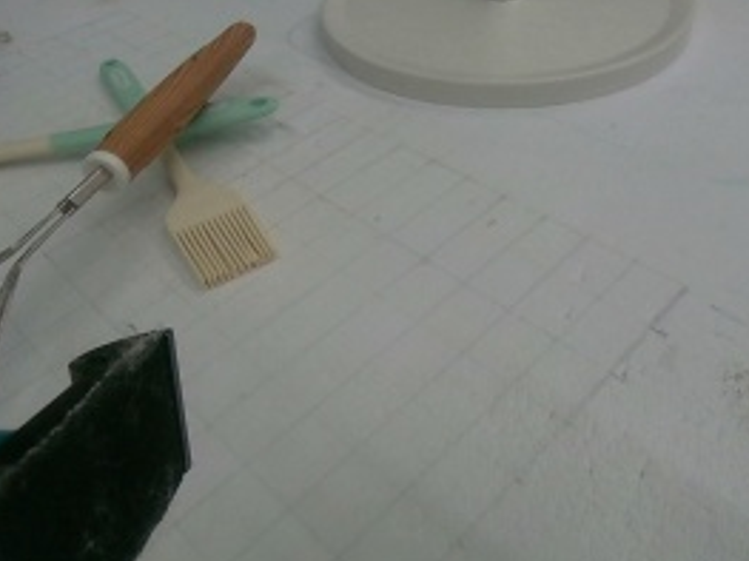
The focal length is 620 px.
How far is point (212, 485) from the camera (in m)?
0.173
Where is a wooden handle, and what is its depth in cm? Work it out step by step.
Pixel: (152, 121)
Opposite edges: (166, 79), (198, 111)
Span in pixels = sqrt((198 - 166)^2 + (111 - 79)^2) = 45 px
Physical span: about 1.8 cm
Depth = focal length * physical span / span in pixels = 620 * 1.8 / 45 = 24.8 cm
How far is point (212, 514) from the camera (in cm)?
16.7
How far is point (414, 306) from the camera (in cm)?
21.2
